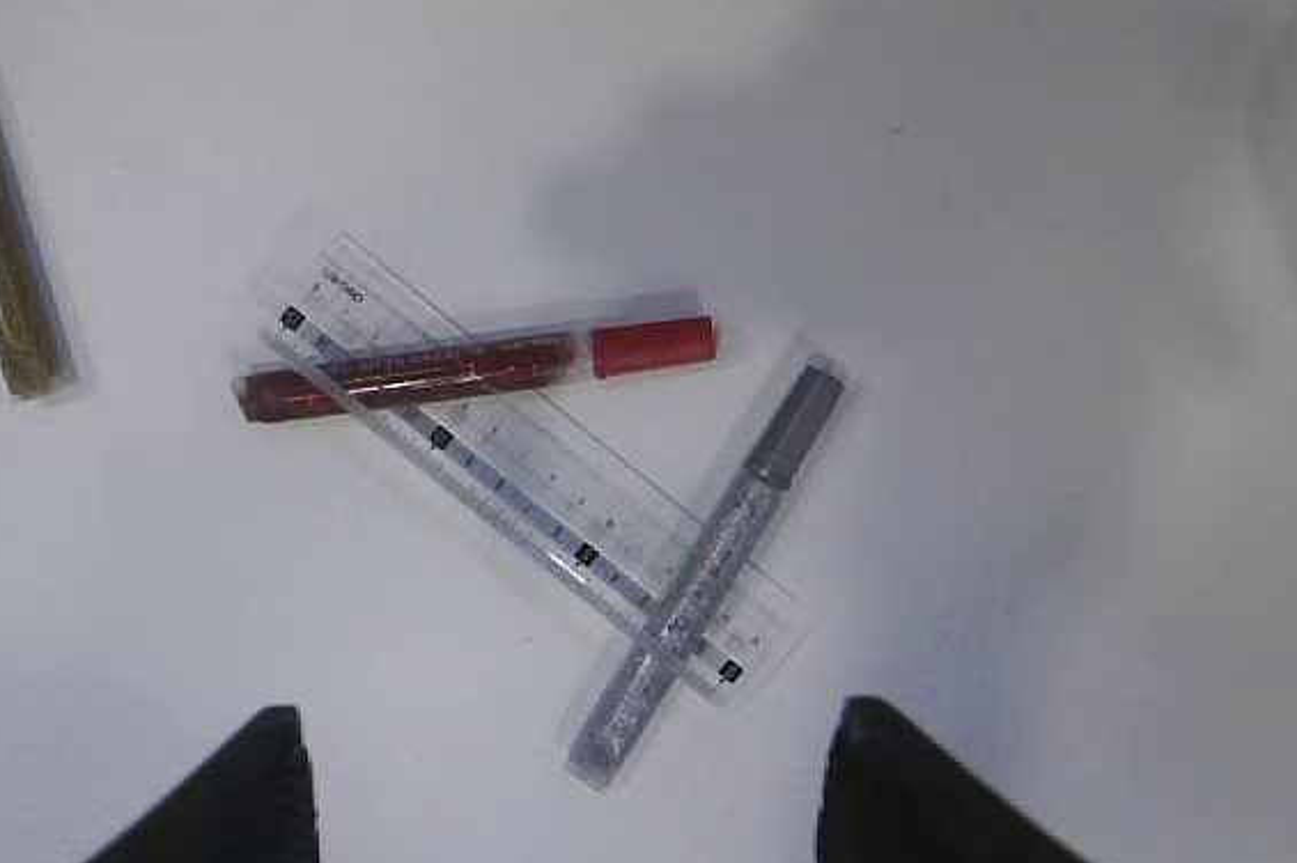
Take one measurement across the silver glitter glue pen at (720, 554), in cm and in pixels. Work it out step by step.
Physical size: about 13.0 cm
Endpoints: (583, 781), (830, 373)
Apparent size = sqrt((830 - 583)^2 + (781 - 373)^2) = 477 px
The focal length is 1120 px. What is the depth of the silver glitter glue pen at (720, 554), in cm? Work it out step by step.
Depth = focal length * physical size / apparent size = 1120 * 13.0 / 477 = 30.5 cm
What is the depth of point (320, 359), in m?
0.311
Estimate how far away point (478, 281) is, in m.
0.310
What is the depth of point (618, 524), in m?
0.304
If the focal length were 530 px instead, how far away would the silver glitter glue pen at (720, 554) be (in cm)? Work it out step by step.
Depth = focal length * physical size / apparent size = 530 * 13.0 / 477 = 14.4 cm
